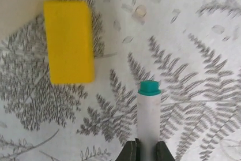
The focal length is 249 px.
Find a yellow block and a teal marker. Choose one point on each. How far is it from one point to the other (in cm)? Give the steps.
Yellow block: at (70, 41), depth ≈ 15.1 cm
Teal marker: at (149, 109), depth ≈ 13.6 cm
Gap across the image ≈ 6.4 cm
Depth gap = 15.1 - 13.6 = 1.5 cm
Total distance = sqrt(gap across the image^2 + depth gap^2) = sqrt(6.4^2 + 1.5^2) = 6.6 cm
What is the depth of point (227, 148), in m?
0.20
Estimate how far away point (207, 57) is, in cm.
18.7
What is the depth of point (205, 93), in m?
0.19
